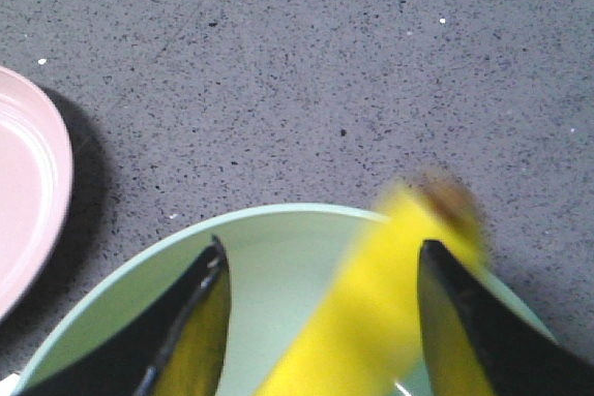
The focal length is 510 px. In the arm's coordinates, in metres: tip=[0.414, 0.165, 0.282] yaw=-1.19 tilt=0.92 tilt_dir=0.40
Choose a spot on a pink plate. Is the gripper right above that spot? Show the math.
Pink plate: pixel (27, 150)
Spot straight below the gripper: (327, 332)
Gap right in the picture ~ -0.176 m
Gap up in the picture ~ 0.129 m
Picture right, in the arm's axes = (cos(yaw), sin(yaw)) = (cos(-1.19), sin(-1.19)) = (0.372, -0.928)
Picture up, in the arm's axes = (-sin(yaw), cos(yaw)) = (0.928, 0.372)
Move = gap right * picture right + gap up * picture up = -0.176 * (0.372, -0.928) + 0.129 * (0.928, 0.372) = (0.054, 0.211) m
Target = tip + move = (0.414, 0.165) + (0.054, 0.211) = (0.468, 0.376) m
Distance to move = sqrt(0.054**2 + 0.211**2) = 0.218 m
Lined up (within 0.02 m)? 0.218 >= 0.02, so no
